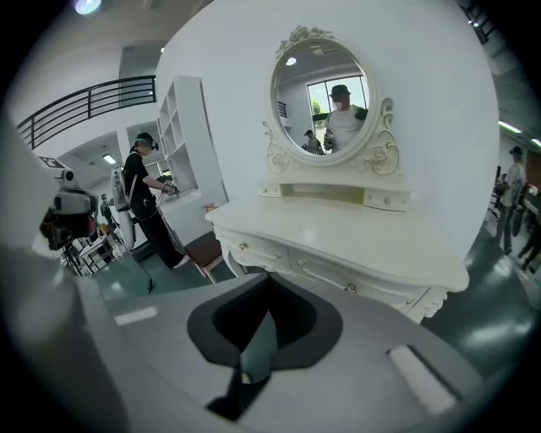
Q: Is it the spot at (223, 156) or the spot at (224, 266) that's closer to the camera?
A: The spot at (223, 156).
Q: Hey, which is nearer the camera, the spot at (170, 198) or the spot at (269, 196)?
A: The spot at (269, 196).
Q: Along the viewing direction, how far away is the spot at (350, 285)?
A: Around 27.1 centimetres.
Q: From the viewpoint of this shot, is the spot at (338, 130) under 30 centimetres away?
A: No.
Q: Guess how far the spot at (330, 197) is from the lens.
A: Around 56.0 centimetres.
